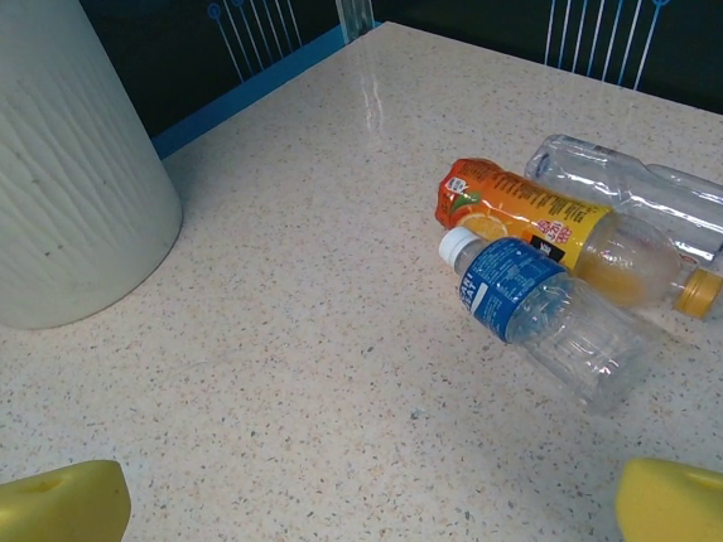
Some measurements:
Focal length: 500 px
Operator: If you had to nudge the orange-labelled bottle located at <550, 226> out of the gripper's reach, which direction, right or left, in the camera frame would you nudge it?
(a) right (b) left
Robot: a
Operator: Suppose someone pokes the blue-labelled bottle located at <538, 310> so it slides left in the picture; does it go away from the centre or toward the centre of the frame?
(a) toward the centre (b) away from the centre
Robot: a
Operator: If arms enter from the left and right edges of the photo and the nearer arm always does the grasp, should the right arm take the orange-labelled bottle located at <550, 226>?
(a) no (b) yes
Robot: b
